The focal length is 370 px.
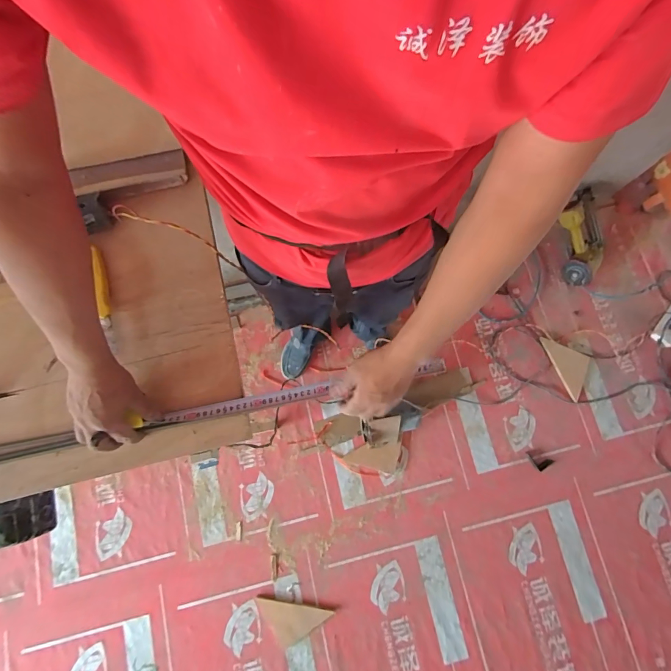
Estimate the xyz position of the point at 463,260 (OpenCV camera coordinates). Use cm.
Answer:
(13.6, -8.0, 39.7)

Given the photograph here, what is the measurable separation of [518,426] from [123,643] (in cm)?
151.2

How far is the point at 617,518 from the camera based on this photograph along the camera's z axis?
4.436 feet

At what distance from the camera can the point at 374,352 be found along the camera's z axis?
0.52 m

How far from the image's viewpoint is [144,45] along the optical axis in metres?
0.21

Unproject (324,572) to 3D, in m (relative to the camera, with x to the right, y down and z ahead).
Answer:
(-0.038, 0.794, 1.251)

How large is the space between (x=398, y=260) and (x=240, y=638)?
1335mm

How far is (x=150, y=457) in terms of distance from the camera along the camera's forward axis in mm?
564

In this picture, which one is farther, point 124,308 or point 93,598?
point 93,598

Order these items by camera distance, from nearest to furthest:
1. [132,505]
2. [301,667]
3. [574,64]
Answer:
1. [574,64]
2. [301,667]
3. [132,505]

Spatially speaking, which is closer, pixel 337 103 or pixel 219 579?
pixel 337 103

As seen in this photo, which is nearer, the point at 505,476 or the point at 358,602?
the point at 358,602

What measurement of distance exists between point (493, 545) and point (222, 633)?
0.94m

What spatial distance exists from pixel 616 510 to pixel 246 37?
1774 mm

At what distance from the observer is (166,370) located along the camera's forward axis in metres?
0.60

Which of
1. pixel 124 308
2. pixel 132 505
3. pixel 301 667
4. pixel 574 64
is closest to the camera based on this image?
pixel 574 64

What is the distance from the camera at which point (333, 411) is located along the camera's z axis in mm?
1404

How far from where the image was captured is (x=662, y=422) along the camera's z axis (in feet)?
4.67

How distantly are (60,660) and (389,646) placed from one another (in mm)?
1024

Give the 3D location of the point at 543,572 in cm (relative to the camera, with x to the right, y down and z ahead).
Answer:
(71.1, 81.2, 127.9)

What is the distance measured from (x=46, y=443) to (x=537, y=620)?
4.950 feet

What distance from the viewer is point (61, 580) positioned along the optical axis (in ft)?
3.99

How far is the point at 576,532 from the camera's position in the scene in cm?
130.9
